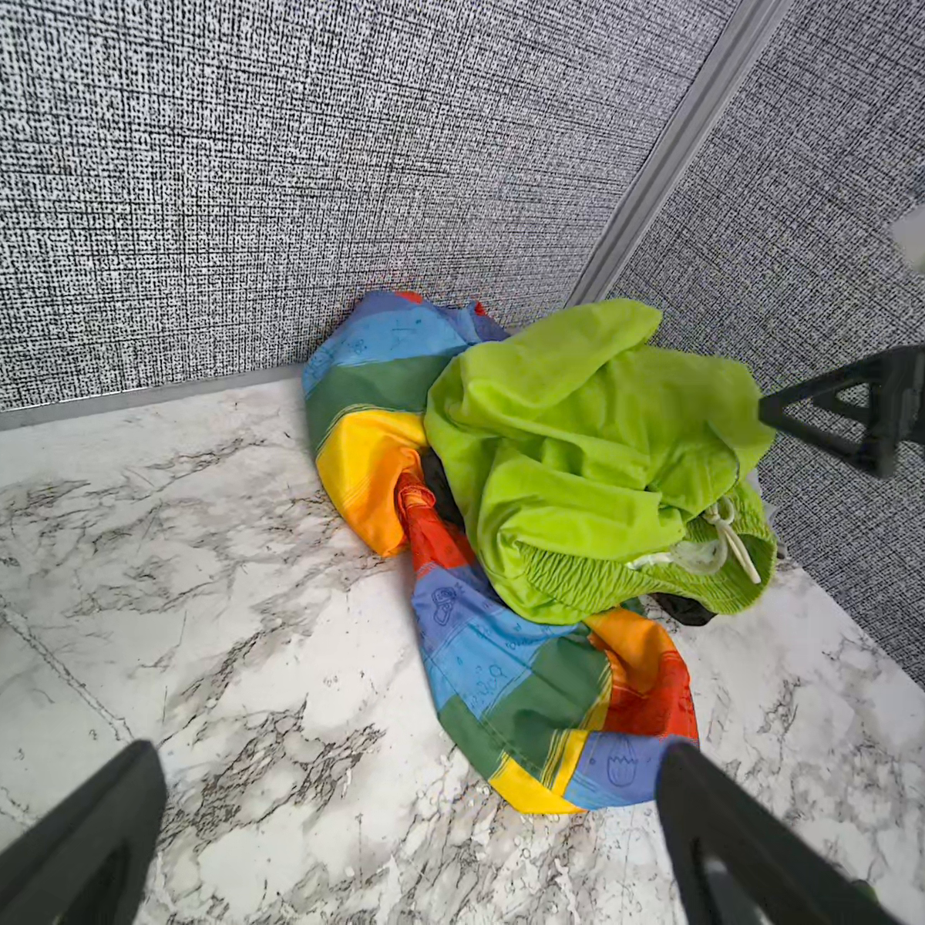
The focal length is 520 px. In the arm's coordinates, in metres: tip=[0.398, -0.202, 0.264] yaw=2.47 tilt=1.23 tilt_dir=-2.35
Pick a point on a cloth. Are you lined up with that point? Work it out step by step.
Cloth: at (596, 435)
Where the gripper would land if lowered vertically: (256, 911)
Offset right in the image ~ 0.209 m
Offset up in the image ~ 0.281 m
Image right, in the arm's axes = (cos(yaw), sin(yaw)) = (cos(2.47), sin(2.47)) = (-0.783, 0.622)
Image up, in the arm's axes = (-sin(yaw), cos(yaw)) = (-0.622, -0.783)
Move = offset right * image right + offset up * image up = 0.209 * (-0.783, 0.622) + 0.281 * (-0.622, -0.783) = (-0.338, -0.090) m
New position = tip + move = (0.398, -0.202) + (-0.338, -0.090) = (0.060, -0.292) m
Distance to move = sqrt((-0.338)**2 + (-0.090)**2) = 0.350 m
Lined up (within 0.02 m)? 0.350 >= 0.02, so no
